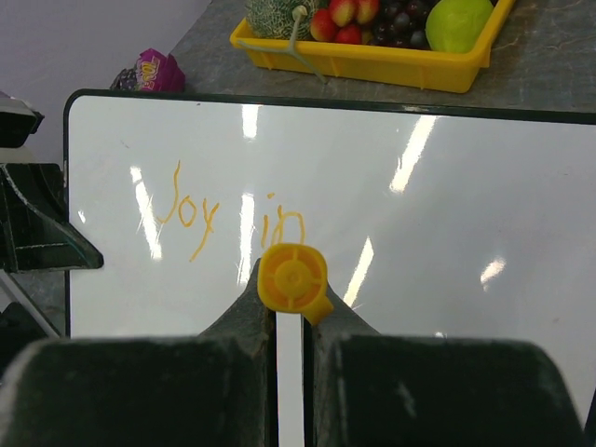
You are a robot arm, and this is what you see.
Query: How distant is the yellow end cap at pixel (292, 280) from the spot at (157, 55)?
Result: 64.0 cm
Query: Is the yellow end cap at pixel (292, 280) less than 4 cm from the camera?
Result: Nope
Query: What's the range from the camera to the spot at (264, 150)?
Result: 25.3 cm
